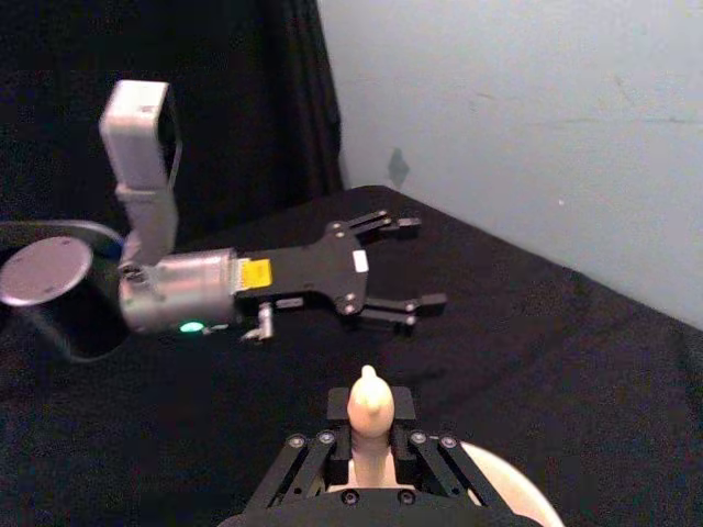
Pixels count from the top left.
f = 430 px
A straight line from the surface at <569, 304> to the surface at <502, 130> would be 222mm long.
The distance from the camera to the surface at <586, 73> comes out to 403mm.
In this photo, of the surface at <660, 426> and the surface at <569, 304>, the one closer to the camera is the surface at <660, 426>.
